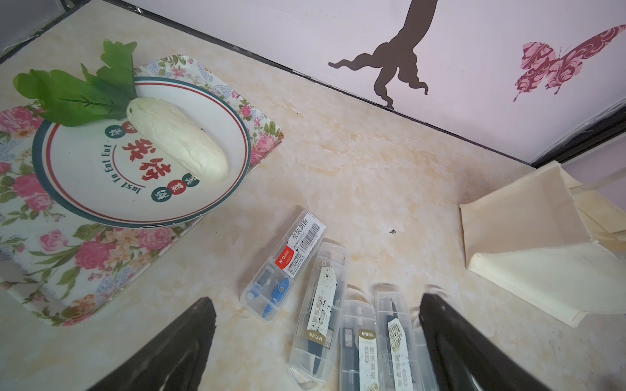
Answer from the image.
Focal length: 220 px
Q: Can you estimate how far point (243, 74) is from point (230, 370)? Report lengths in millimetres. Just the number.
A: 401
Q: Can you estimate how far point (237, 287) is from point (121, 102)? Report lengths in millimetres. Just the number.
A: 241
Q: Can you estimate how far point (88, 94) is from point (142, 163)? Report lengths in millimetres. Just the number.
A: 90
Q: Compared with point (267, 28), is point (237, 287) closer to the camera? Write 1 for yes and 0 for no.
A: 1
Q: Could you estimate how far point (230, 370) is from the camera? Report lengths in millimetres. Just the number.
A: 199
Q: Distance from camera to point (142, 163): does it exceed 500 millimeters? Write 1 for yes and 0 for no.
A: 0
Q: How far back from the lens is point (243, 74)? Report lengths in millimetres. Just the number.
A: 393
Q: Estimate depth: point (121, 102). Report lengths in millimetres. Just the number.
A: 254
